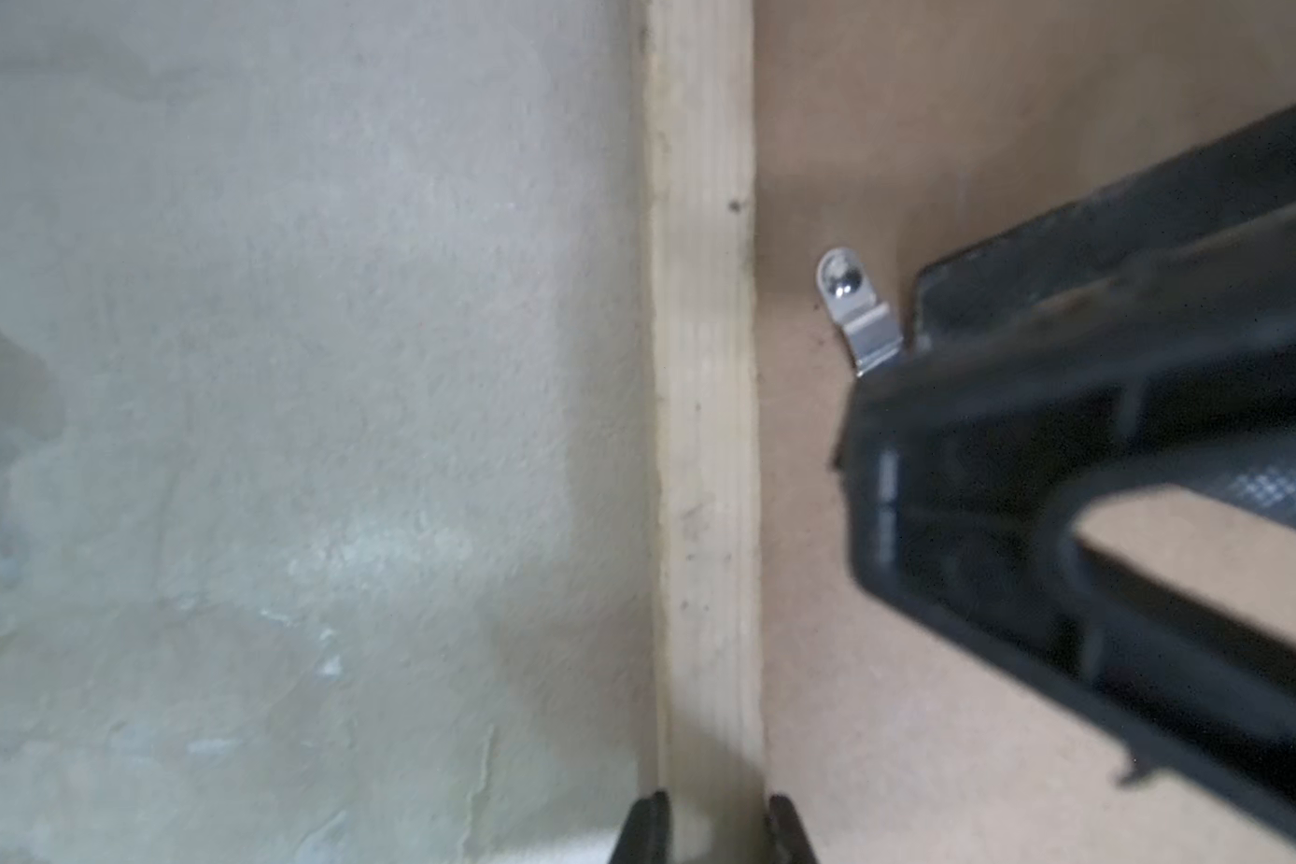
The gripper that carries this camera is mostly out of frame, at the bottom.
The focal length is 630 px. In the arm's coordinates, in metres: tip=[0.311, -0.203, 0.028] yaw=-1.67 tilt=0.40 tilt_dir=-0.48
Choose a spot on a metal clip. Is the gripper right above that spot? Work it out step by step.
Metal clip: pixel (862, 313)
Going straight down, the gripper lands at: (710, 838)
Error right in the image ≈ 0.027 m
Error up in the image ≈ 0.075 m
Image right, in the arm's axes = (cos(yaw), sin(yaw)) = (cos(-1.67), sin(-1.67)) = (-0.099, -0.995)
Image up, in the arm's axes = (-sin(yaw), cos(yaw)) = (0.995, -0.099)
Move = error right · image right + error up · image up = 0.027 · (-0.099, -0.995) + 0.075 · (0.995, -0.099) = (0.072, -0.034) m
Goal = tip + move = (0.311, -0.203) + (0.072, -0.034) = (0.383, -0.237) m
Distance to move = √(0.072² + (-0.034)²) = 0.080 m
Lined up (within 0.02 m)? 0.080 ≥ 0.02, so no
